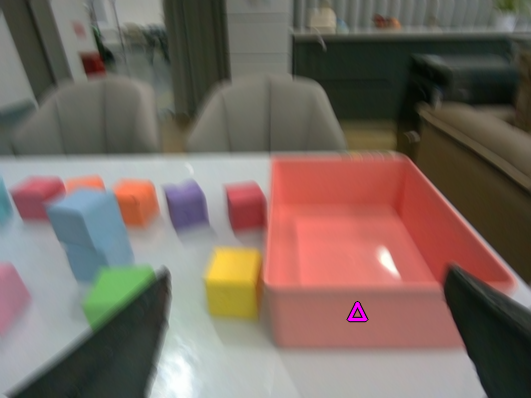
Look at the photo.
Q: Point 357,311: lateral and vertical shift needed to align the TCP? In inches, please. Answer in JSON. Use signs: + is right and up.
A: {"right_in": 3.2, "up_in": -7.4}
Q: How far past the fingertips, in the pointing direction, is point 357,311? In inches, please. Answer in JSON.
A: {"result_in": 6.1}
